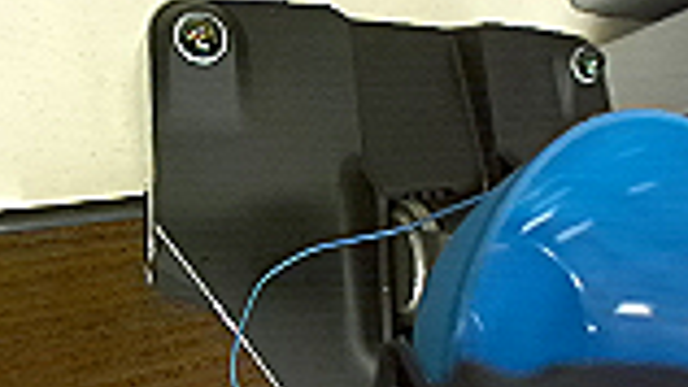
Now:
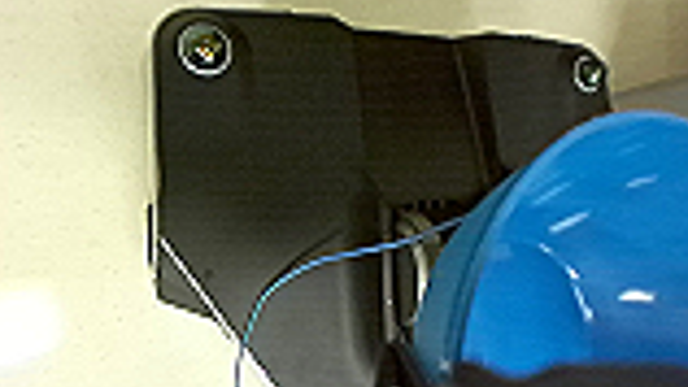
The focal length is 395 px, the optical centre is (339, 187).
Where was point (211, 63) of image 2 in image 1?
[206, 50]
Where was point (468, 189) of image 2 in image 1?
[464, 178]
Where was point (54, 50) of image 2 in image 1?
[50, 40]
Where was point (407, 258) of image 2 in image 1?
[403, 244]
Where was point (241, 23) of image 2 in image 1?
[237, 11]
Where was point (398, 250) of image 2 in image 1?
[394, 237]
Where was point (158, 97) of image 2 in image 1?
[154, 84]
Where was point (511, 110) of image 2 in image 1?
[508, 101]
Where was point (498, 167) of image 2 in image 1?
[496, 159]
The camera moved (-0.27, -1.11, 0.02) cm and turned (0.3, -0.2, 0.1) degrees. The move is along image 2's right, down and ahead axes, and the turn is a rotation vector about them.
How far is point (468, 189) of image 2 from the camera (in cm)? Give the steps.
In image 1: (464, 178)
Lens distortion: small
Without the rotation = (464, 178) rotated by (-0.3, 0.2, -0.1) degrees = (465, 180)
Parallax in y = 180 - 189 = -9 px, too small to triangulate
Depth ≈ 53.0 cm
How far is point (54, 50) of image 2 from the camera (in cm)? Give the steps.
In image 1: (50, 40)
Lens distortion: small
Without the rotation = (50, 40) rotated by (-0.3, 0.2, -0.1) degrees = (52, 43)
Parallax in y = 43 - 50 = -7 px, too small to triangulate
Depth ≈ 64.4 cm
